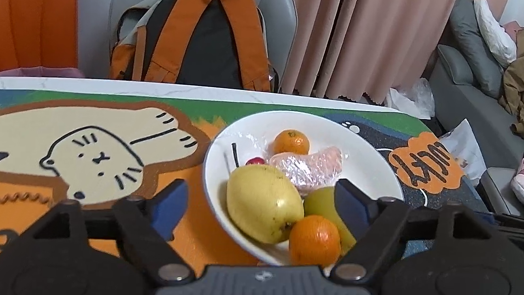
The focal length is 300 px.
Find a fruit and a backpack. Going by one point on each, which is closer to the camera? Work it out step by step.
Fruit: at (264, 203), depth ≈ 21.9 cm
Backpack: at (190, 36), depth ≈ 61.2 cm
Compare the depths: 21.9 < 61.2
Answer: fruit
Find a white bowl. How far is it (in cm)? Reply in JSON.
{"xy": [365, 168], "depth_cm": 32.5}
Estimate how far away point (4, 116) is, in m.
0.290
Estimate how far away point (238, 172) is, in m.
0.247
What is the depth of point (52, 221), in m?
0.075
